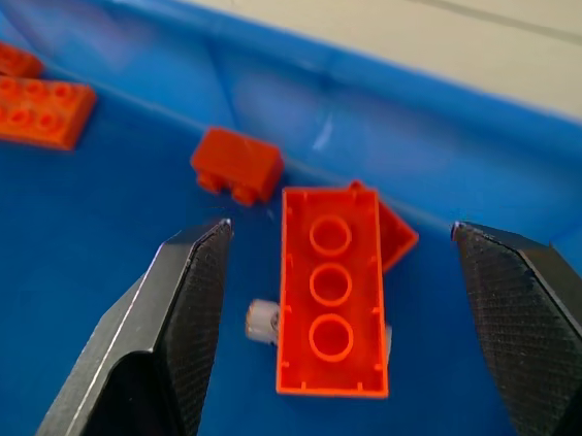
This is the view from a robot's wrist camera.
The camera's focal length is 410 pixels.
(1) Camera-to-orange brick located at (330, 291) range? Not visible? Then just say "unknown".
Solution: 0.129m
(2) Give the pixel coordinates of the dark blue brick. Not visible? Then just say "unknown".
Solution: unknown
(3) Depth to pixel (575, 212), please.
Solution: 0.126m
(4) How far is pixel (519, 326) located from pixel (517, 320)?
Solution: 0.001m
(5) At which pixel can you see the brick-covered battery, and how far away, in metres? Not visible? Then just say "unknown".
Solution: (260, 324), 0.135m
